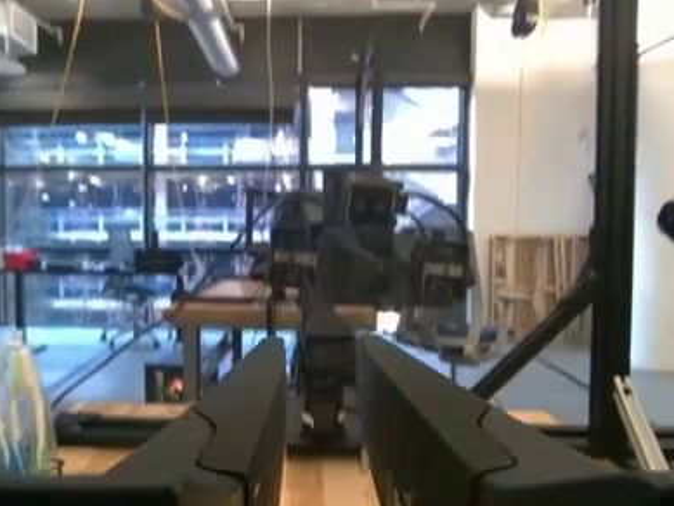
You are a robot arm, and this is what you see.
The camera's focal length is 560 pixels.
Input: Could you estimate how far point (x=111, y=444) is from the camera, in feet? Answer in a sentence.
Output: The estimated depth of point (x=111, y=444) from the camera is 2.3 ft.
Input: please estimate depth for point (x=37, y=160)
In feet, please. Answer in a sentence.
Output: The range from the camera to point (x=37, y=160) is 14.9 ft.
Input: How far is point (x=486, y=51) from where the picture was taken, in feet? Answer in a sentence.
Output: The image puts point (x=486, y=51) at a depth of 16.3 ft.
